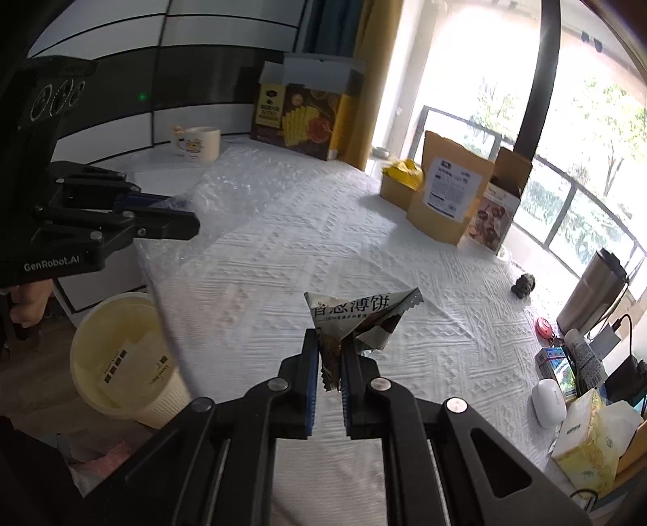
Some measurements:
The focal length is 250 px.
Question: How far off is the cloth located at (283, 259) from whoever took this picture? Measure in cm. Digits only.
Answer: 30.4

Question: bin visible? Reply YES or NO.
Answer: YES.

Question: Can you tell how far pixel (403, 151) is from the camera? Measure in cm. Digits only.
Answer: 217.4

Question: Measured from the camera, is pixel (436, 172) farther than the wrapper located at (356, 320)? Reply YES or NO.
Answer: YES.

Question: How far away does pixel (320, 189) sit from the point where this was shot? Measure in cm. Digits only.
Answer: 51.4

